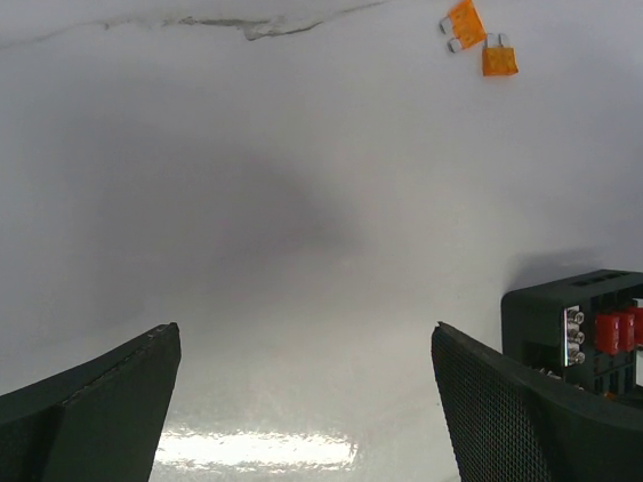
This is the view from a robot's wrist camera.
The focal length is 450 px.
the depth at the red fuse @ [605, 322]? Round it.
Relative to the camera, the red fuse @ [605, 322] sits at a depth of 0.22 m.

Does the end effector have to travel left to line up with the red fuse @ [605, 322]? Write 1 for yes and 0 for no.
0

